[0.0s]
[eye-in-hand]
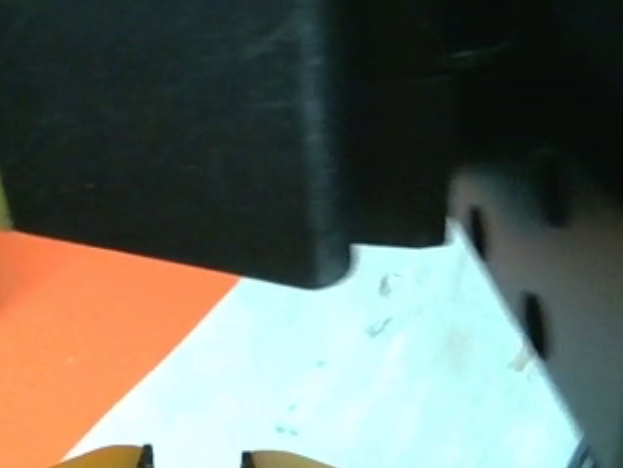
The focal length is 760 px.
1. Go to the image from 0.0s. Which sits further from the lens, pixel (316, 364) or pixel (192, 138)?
Pixel (316, 364).
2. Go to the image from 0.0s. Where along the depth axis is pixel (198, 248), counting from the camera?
2.9 inches.
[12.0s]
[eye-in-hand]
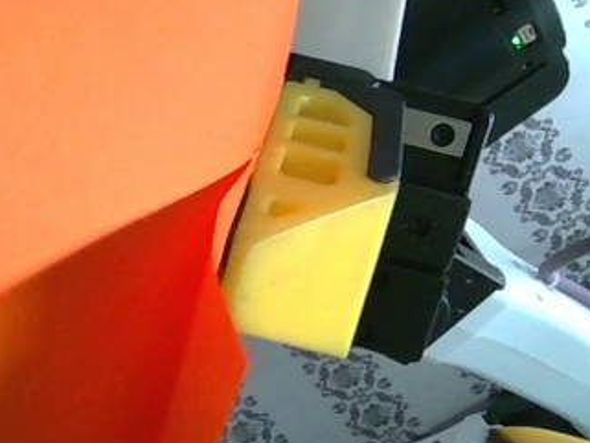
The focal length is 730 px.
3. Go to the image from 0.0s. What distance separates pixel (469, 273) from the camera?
9.2 inches.
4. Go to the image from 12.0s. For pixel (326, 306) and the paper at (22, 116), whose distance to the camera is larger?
Pixel (326, 306).
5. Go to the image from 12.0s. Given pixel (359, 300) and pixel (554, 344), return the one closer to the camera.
Pixel (359, 300).
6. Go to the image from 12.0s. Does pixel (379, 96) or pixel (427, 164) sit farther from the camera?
Pixel (427, 164).
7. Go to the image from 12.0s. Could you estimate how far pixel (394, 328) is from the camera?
7.6 inches.
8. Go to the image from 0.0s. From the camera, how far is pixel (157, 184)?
2.7 inches.
